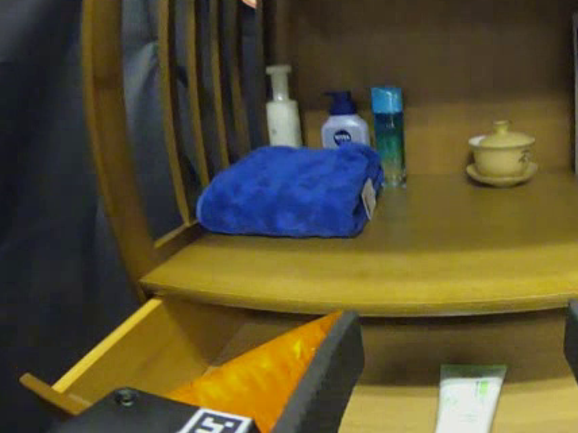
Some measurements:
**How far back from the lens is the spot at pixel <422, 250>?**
The spot at pixel <422, 250> sits about 38.5 cm away.

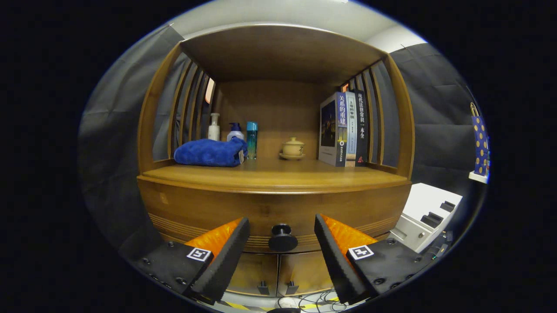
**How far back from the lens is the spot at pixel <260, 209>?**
The spot at pixel <260, 209> sits about 20.9 cm away.

